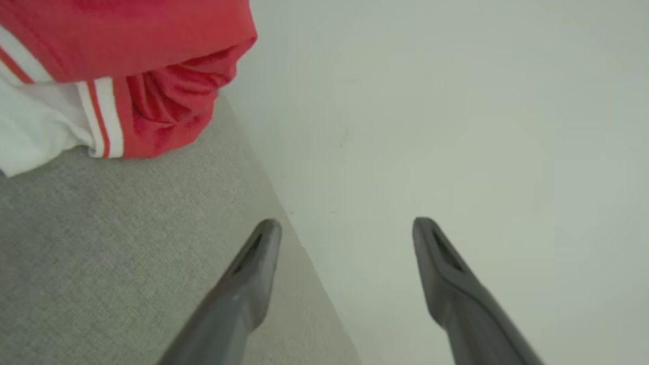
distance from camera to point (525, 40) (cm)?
approximately 55 cm

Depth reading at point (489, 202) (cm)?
approximately 71 cm

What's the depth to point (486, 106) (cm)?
approximately 61 cm

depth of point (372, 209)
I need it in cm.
approximately 73 cm

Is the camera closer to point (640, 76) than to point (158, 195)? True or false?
false

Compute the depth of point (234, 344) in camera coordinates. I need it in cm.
approximately 7 cm

